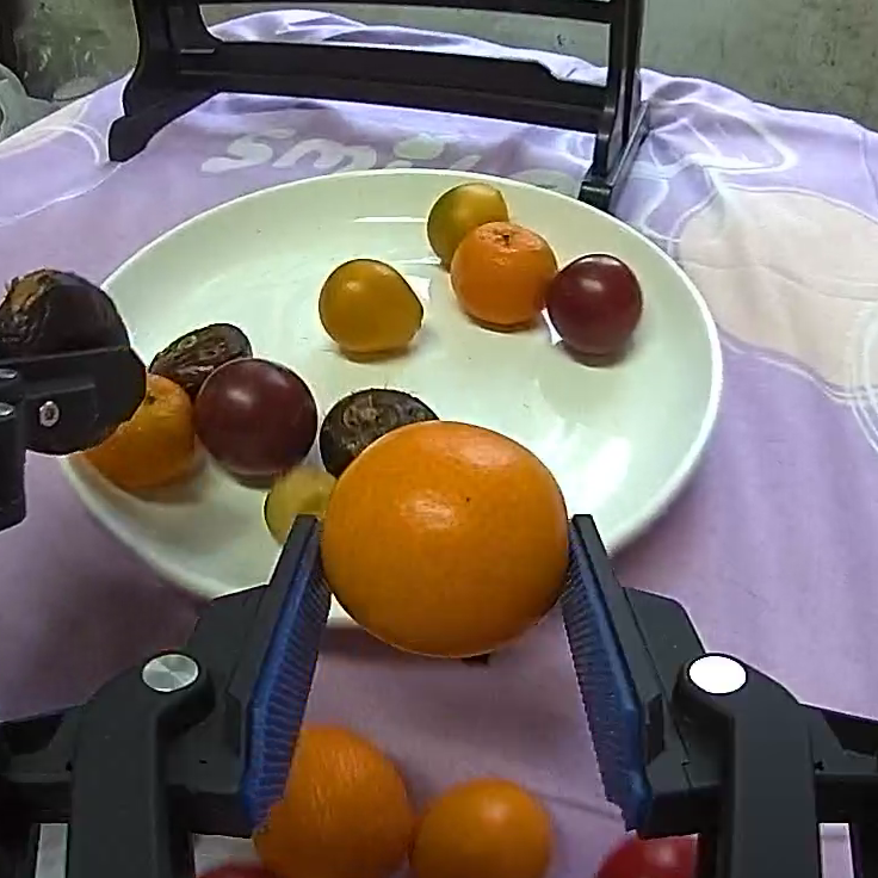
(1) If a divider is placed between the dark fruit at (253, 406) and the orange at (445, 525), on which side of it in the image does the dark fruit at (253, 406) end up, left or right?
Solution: Left
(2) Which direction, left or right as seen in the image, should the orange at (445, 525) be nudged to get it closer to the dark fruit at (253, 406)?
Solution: Left
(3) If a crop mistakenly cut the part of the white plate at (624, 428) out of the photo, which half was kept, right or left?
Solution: Left
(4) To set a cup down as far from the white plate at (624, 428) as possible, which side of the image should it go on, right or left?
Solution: Left
